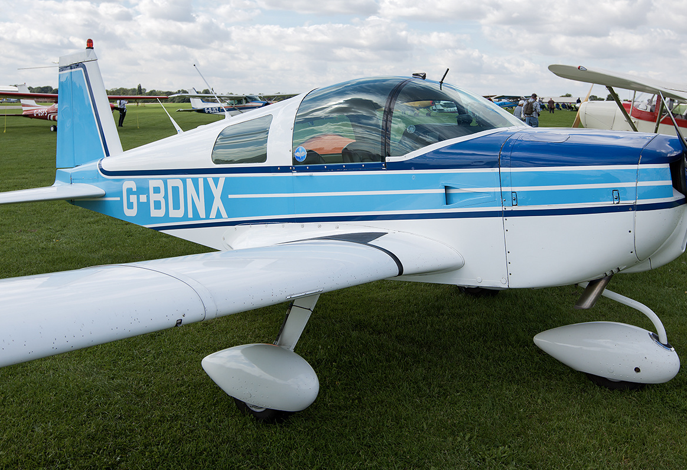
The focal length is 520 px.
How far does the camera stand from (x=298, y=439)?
300 centimetres

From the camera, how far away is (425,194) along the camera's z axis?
11.2 ft

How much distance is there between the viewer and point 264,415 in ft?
10.4

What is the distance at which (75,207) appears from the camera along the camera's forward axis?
32.6 feet

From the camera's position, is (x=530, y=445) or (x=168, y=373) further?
(x=168, y=373)

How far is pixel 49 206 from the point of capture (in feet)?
31.4

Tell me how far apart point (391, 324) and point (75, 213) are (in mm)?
6861

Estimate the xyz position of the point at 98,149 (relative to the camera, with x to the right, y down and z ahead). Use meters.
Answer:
(-2.59, -0.90, 5.55)

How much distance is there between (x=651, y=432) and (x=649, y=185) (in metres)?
1.43

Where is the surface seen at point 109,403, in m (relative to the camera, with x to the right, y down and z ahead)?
(-1.52, 1.09, 3.41)

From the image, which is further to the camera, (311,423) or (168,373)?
(168,373)

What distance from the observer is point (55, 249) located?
22.1 ft

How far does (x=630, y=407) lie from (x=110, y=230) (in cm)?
713

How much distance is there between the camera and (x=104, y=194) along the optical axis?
505cm

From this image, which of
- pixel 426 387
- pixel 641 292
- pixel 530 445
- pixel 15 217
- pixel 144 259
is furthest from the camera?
pixel 15 217

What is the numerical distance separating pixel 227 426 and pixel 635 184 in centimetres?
281

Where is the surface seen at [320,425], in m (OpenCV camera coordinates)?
(-0.14, 1.15, 3.14)

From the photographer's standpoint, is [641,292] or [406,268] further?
[641,292]

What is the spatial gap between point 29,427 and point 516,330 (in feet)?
11.6

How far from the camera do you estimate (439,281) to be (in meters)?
3.49

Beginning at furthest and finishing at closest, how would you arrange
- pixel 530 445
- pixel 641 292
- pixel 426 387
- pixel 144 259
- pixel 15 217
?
pixel 15 217
pixel 144 259
pixel 641 292
pixel 426 387
pixel 530 445

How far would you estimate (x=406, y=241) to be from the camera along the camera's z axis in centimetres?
338

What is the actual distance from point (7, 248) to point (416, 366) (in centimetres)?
572
